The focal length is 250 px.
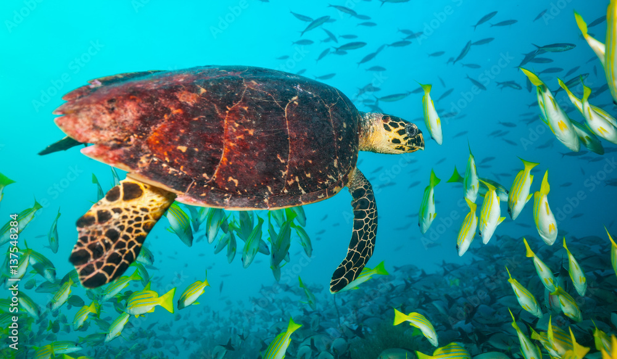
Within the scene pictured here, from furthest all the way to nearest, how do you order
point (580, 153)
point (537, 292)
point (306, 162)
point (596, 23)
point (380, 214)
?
point (380, 214) → point (580, 153) → point (596, 23) → point (537, 292) → point (306, 162)

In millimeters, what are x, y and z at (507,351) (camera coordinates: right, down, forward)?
(2732, 2360, 3389)

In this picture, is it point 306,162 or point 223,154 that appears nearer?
point 223,154

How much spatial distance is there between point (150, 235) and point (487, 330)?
48.5 m

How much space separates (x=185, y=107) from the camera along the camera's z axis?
88.5 inches

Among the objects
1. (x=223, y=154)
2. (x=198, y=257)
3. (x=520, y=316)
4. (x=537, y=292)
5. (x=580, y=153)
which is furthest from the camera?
(x=198, y=257)

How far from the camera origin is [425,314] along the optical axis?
16.7 feet

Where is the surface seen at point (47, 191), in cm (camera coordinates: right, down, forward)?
(-5288, 243, 4994)

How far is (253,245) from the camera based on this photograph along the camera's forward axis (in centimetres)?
384

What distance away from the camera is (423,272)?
25.0 ft

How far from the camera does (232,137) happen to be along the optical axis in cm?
231

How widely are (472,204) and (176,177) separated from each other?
2992 millimetres

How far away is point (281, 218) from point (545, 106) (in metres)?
3.57

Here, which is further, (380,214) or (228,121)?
(380,214)

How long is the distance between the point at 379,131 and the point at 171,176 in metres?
2.97

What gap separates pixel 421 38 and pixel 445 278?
40.8 metres

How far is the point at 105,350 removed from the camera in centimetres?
705

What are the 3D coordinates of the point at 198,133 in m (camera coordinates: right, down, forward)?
(-0.98, -0.41, 2.20)

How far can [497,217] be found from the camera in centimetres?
256

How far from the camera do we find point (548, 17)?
31047 millimetres

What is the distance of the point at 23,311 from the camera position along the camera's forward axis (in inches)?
242

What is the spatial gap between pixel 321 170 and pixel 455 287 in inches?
297

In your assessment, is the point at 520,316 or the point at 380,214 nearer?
the point at 520,316
